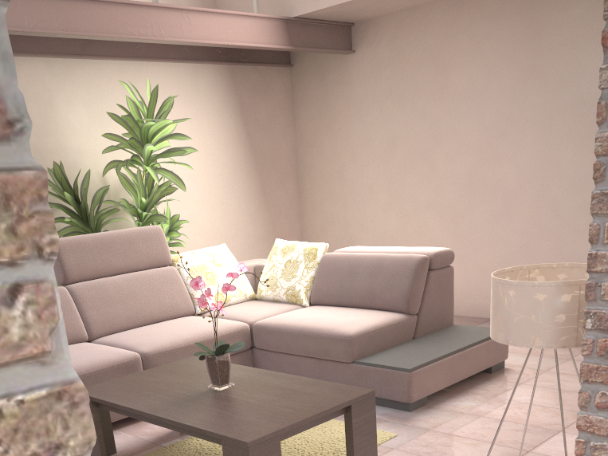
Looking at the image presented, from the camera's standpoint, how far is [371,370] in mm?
3741

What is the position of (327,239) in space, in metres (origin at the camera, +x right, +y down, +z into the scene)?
(0.22, 0.11, 6.82)

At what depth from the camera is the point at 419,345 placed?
4.06 metres

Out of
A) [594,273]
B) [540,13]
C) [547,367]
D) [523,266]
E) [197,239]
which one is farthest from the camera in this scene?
[197,239]

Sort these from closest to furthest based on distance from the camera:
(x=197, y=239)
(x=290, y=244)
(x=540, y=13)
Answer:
(x=290, y=244), (x=540, y=13), (x=197, y=239)

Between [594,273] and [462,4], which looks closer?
[594,273]

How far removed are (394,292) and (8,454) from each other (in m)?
3.88

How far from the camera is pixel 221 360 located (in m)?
3.05

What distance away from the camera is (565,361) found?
434cm

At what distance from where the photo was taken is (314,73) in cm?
675

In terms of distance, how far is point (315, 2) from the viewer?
5.76m

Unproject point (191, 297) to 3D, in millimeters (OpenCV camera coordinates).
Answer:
(-727, 435, 4741)

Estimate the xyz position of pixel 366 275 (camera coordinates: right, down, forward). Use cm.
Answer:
(38, 28, 446)

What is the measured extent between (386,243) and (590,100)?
191 centimetres

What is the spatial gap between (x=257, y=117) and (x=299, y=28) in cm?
90

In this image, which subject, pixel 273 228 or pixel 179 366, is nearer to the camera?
pixel 179 366

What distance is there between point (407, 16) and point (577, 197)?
1898 mm

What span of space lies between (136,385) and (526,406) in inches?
75.8

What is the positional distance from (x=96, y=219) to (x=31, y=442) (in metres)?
4.81

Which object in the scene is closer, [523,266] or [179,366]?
[523,266]

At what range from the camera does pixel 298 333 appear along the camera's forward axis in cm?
407

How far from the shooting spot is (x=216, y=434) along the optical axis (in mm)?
2503

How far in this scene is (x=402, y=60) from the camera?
6119 millimetres
